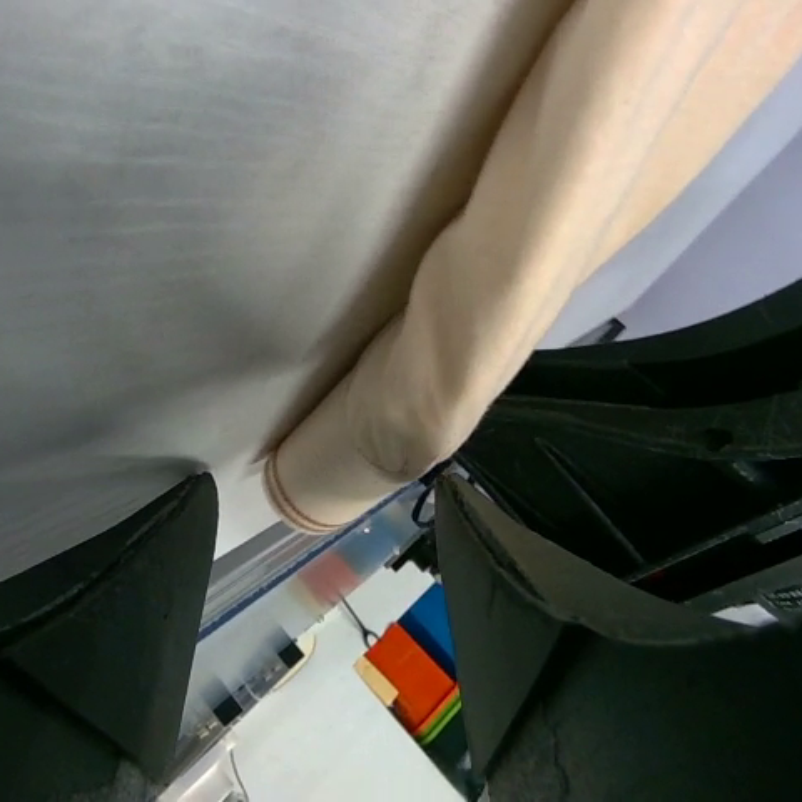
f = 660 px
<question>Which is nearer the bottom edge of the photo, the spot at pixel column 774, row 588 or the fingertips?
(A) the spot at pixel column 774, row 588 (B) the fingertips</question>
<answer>(A)</answer>
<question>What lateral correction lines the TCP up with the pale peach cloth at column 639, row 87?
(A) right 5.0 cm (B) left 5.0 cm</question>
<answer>(A)</answer>
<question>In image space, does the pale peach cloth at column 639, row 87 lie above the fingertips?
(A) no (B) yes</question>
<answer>(B)</answer>
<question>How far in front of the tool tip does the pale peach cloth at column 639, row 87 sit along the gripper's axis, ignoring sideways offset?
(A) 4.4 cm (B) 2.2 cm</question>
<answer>(B)</answer>
